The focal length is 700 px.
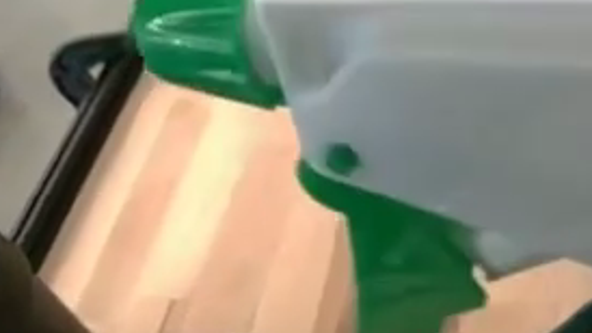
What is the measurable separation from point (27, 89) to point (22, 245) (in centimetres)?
273.1

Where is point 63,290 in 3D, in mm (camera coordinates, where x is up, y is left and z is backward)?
(-73, 137, -401)

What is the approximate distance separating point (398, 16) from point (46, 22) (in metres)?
3.484

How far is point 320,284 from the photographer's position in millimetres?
302

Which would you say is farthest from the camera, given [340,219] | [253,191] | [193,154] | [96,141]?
[96,141]

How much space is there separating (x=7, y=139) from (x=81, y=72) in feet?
8.038

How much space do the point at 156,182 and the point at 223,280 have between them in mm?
105

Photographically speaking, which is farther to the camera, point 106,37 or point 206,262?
point 106,37

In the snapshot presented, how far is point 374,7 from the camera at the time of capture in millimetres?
85

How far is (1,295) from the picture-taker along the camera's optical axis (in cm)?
25.6

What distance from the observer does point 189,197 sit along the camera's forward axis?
39.1 cm

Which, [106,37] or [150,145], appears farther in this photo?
[106,37]

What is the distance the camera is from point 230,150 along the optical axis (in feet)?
1.309

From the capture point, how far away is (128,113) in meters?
0.489

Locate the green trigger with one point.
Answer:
(407, 282)

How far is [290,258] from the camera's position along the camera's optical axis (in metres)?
0.321

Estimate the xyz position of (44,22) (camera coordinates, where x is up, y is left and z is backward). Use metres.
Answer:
(0.662, 1.175, -3.299)

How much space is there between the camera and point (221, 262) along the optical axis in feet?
1.130
